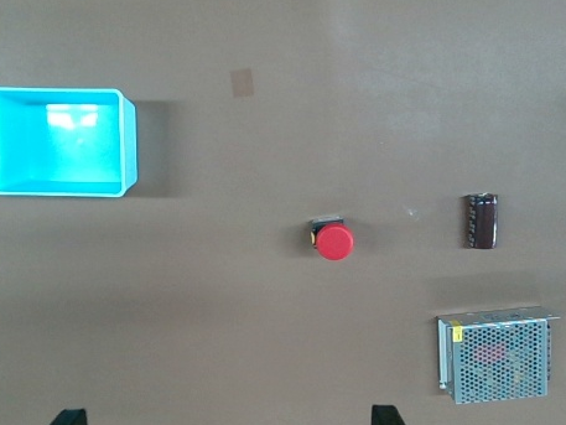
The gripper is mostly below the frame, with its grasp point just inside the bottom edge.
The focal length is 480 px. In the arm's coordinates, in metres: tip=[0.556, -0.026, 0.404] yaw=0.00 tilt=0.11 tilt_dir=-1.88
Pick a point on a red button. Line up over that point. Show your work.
Red button: at (335, 238)
Where the gripper would land: (266, 221)
Error right in the image: about 0.074 m
Error up in the image: about -0.008 m
Image right, in the arm's axes = (cos(yaw), sin(yaw)) = (cos(0.00), sin(0.00)) = (1.000, 0.000)
Image up, in the arm's axes = (-sin(yaw), cos(yaw)) = (0.000, 1.000)
Move = error right * image right + error up * image up = 0.074 * (1.000, 0.000) + (-0.008) * (0.000, 1.000) = (0.074, -0.008) m
Goal = tip + move = (0.556, -0.026) + (0.074, -0.008) = (0.630, -0.034) m
Length of the move = sqrt(0.074^2 + (-0.008)^2) = 0.074 m
Lined up before the move (within 0.02 m)? 0.074 >= 0.02, so no
